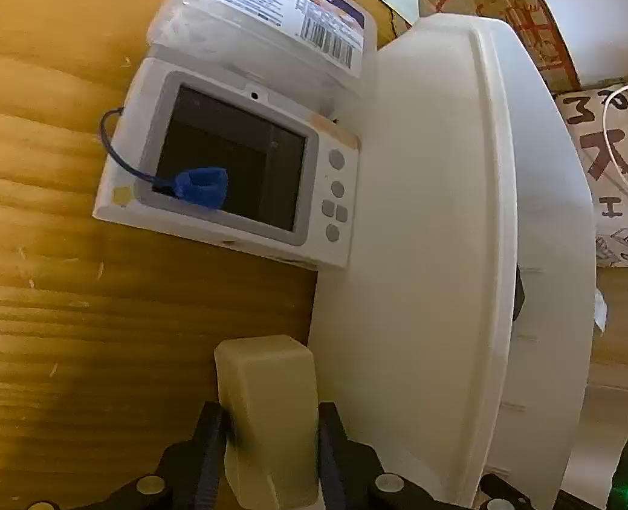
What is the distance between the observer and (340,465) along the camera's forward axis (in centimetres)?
8.3

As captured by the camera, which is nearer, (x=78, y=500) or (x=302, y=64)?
(x=78, y=500)

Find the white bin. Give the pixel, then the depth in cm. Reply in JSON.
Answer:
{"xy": [442, 254], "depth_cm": 10.6}

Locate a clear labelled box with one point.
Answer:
[266, 6]

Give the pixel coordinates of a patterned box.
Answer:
(611, 176)

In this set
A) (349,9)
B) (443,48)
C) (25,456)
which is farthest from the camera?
(349,9)

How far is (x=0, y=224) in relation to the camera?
82 mm

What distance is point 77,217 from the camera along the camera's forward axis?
0.098 meters

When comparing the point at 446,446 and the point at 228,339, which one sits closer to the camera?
the point at 446,446

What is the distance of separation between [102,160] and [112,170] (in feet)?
0.083

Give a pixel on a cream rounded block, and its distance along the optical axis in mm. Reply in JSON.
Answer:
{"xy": [269, 411], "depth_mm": 99}

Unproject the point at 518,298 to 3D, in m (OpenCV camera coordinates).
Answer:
(0.163, 0.028, 0.262)

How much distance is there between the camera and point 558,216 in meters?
0.271

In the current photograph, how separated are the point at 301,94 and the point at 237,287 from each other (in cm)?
8.2

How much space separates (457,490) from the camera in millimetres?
80

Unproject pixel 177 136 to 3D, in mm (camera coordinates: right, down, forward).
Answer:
(-37, -35, 97)

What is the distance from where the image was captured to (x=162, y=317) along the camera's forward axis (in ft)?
0.374

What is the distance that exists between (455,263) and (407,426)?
49 mm

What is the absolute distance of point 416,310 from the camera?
0.356ft

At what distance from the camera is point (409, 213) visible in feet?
0.394

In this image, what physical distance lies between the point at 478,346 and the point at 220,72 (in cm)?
11.1
